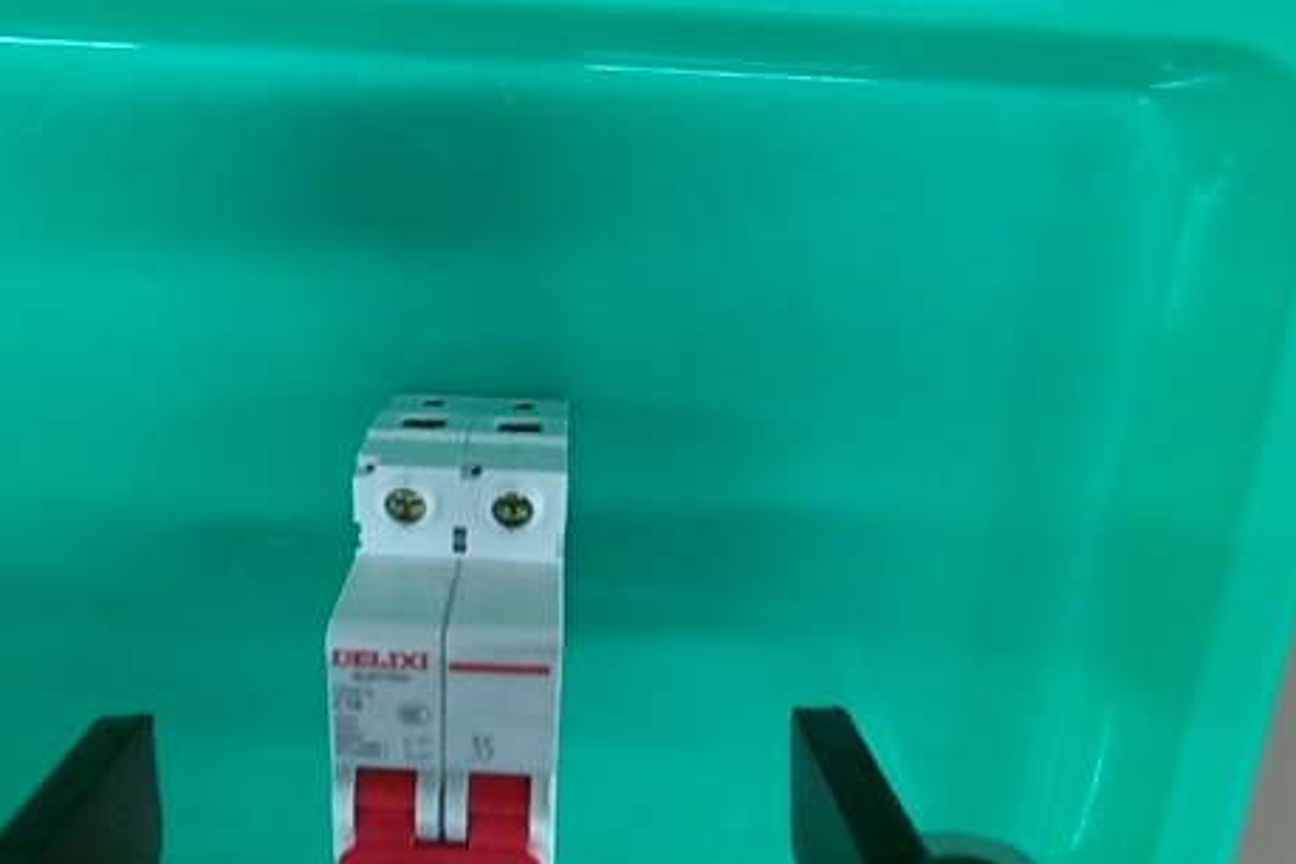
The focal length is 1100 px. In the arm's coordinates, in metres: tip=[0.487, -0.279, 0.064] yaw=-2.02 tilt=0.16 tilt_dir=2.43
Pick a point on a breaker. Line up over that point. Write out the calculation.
Breaker: at (450, 648)
Where the gripper would land: (475, 720)
Offset right in the image ≈ -0.003 m
Offset up in the image ≈ 0.012 m
Image right, in the arm's axes = (cos(yaw), sin(yaw)) = (cos(-2.02), sin(-2.02)) = (-0.434, -0.901)
Image up, in the arm's axes = (-sin(yaw), cos(yaw)) = (0.901, -0.434)
Move = offset right * image right + offset up * image up = -0.003 * (-0.434, -0.901) + 0.012 * (0.901, -0.434) = (0.012, -0.003) m
Goal = tip + move = (0.487, -0.279) + (0.012, -0.003) = (0.499, -0.282) m
Length of the move = sqrt(0.012^2 + (-0.003)^2) = 0.012 m
Already lined up (within 0.02 m)? 0.012 < 0.02, so yes
